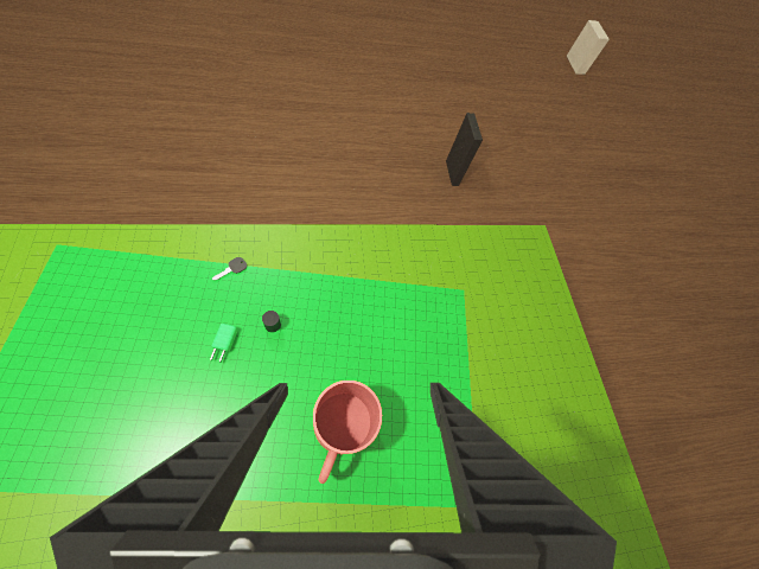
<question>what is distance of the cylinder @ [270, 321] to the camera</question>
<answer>527 mm</answer>
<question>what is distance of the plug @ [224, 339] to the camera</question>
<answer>518 mm</answer>
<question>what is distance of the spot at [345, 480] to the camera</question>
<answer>480 mm</answer>
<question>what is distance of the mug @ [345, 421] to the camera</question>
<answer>509 mm</answer>
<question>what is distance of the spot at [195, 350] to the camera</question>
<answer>522 mm</answer>
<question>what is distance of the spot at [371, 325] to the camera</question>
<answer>582 mm</answer>
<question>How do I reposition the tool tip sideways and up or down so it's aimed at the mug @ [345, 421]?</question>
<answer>46 mm to the left, 214 mm down</answer>
